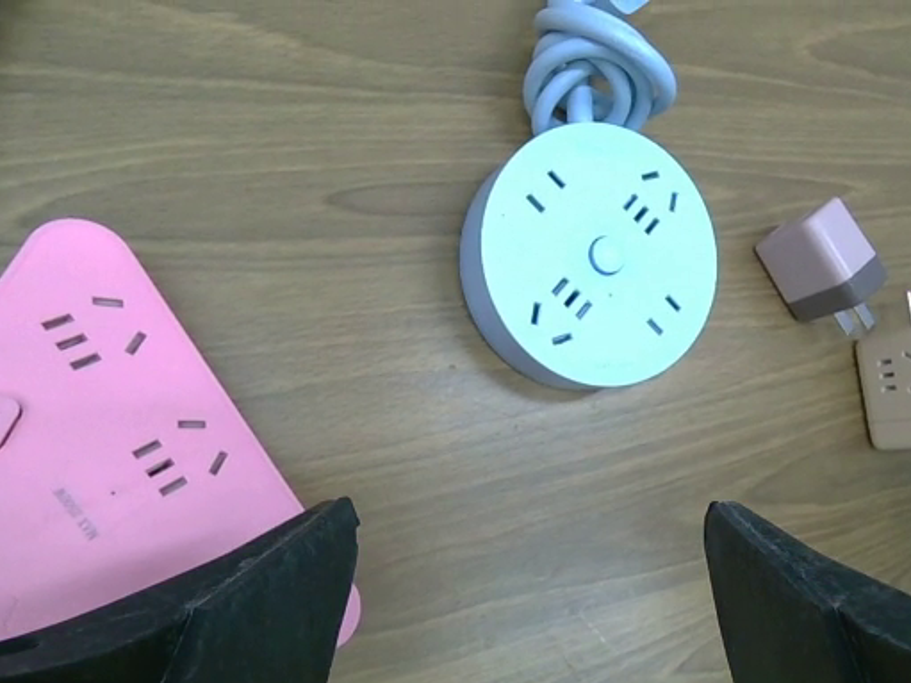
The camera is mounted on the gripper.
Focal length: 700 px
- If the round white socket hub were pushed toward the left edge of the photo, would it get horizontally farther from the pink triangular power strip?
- no
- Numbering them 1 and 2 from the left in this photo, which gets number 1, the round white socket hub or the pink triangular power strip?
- the pink triangular power strip
